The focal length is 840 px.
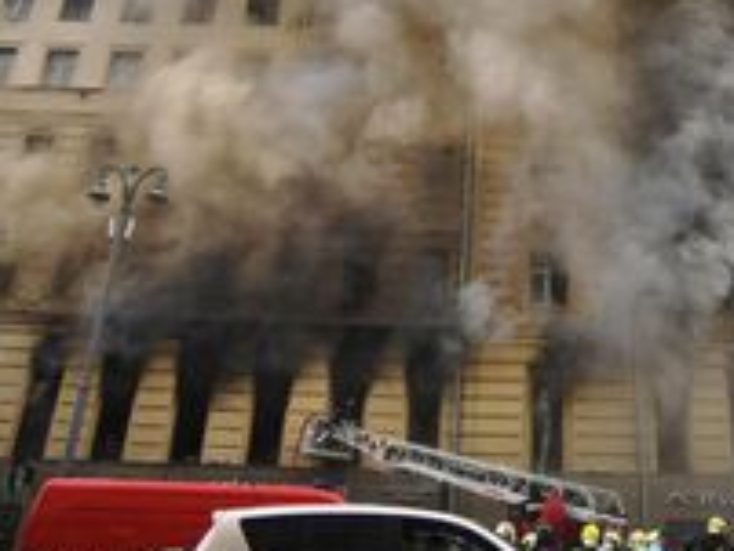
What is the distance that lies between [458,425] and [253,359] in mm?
6125

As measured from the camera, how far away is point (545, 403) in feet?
77.5

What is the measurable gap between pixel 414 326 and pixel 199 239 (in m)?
6.54

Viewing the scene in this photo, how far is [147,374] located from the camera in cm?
2632

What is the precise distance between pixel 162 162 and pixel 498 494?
13.7 m

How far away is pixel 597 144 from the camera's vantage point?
22535 millimetres

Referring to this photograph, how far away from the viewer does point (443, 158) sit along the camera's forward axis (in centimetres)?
2663

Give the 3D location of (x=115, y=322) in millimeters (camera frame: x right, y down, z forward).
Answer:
(-6566, 1125, 25817)

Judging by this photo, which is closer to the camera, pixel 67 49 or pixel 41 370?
pixel 41 370

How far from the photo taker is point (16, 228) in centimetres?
2724

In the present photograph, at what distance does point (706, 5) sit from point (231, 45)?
16304mm

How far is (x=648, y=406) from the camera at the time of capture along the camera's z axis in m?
22.8

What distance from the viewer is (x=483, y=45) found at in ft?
72.7

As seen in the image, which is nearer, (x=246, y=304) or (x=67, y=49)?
(x=246, y=304)

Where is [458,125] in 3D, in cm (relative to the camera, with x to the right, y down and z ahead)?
(299, -458, 2493)

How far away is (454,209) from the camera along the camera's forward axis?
26170 millimetres

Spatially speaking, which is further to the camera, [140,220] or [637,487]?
[140,220]

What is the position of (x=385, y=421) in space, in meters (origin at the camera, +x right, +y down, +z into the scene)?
(0.86, 3.92, 24.29)

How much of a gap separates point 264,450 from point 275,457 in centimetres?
39

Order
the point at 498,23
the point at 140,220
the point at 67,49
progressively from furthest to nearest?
the point at 67,49 → the point at 140,220 → the point at 498,23

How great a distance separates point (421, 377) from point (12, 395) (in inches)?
452

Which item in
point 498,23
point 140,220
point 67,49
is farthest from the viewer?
point 67,49

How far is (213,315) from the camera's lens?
25098 millimetres
